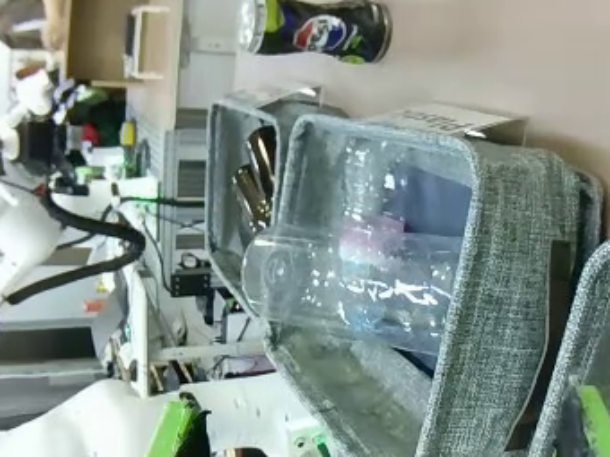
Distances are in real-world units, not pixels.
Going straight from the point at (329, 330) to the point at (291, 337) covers 1.6 in.
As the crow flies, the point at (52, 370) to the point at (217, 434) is 193.6 in.
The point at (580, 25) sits 14.5 in from the camera.
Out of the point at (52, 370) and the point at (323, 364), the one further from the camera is the point at (52, 370).
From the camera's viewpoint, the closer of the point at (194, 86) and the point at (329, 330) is the point at (329, 330).
